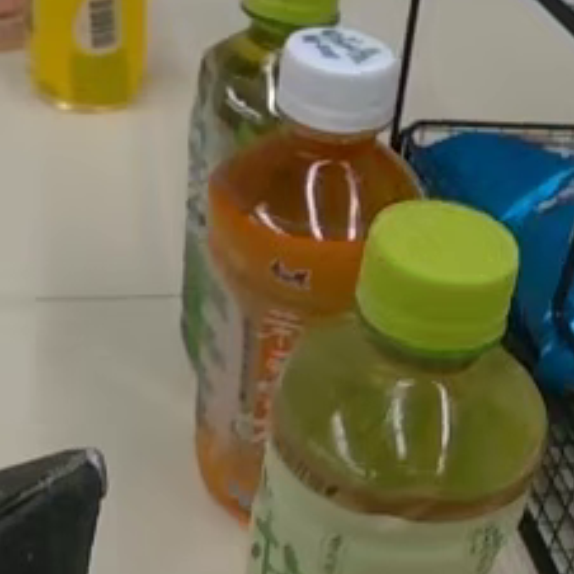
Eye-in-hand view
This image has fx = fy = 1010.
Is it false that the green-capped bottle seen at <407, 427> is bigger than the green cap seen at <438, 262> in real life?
no

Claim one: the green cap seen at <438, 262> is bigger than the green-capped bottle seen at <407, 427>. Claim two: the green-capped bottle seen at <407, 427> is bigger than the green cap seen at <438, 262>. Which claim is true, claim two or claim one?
claim two

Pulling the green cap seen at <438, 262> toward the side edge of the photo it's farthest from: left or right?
left

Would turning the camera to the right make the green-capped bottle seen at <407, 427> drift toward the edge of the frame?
no

